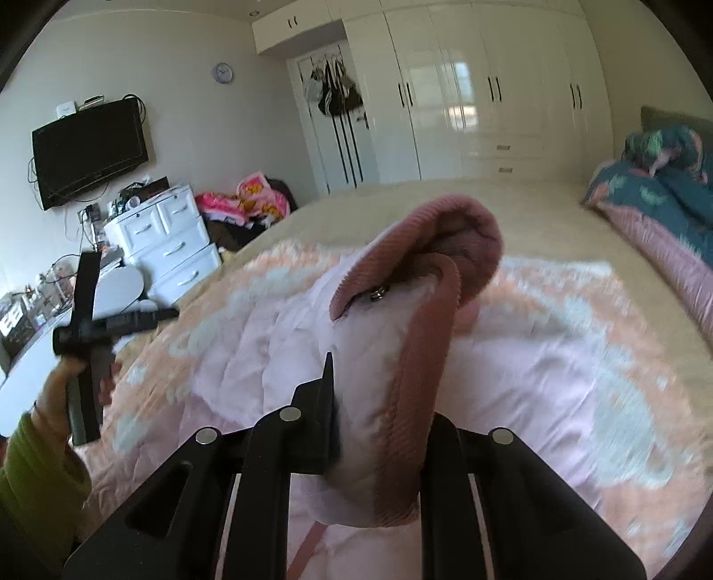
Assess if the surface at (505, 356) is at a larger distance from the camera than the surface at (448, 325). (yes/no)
Yes
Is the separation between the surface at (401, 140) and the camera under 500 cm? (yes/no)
Yes
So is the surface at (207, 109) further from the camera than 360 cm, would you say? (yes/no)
No
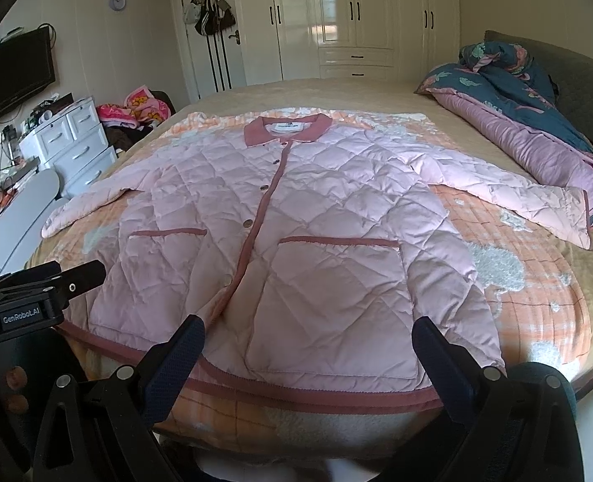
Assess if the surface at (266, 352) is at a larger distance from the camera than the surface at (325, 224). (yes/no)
No
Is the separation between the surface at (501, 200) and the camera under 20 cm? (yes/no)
No
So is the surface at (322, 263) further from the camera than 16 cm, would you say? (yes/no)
Yes
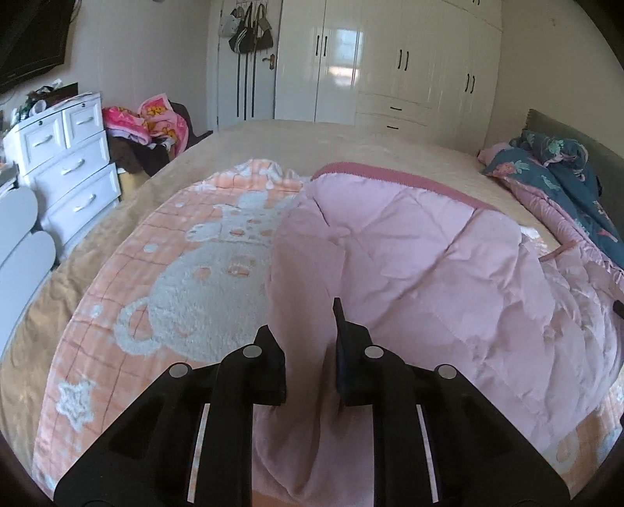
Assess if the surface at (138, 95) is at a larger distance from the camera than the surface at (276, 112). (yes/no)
No
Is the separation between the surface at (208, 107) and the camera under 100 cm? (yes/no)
No
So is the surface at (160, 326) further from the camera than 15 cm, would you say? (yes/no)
Yes
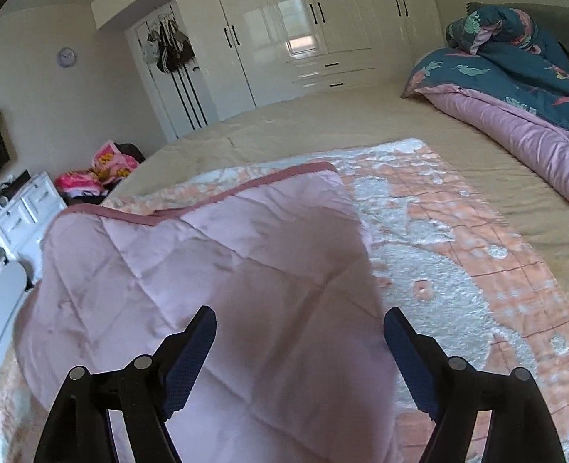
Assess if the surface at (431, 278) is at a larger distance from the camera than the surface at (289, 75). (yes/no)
No
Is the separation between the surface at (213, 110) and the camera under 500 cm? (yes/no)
Yes
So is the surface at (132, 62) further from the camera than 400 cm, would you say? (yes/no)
No
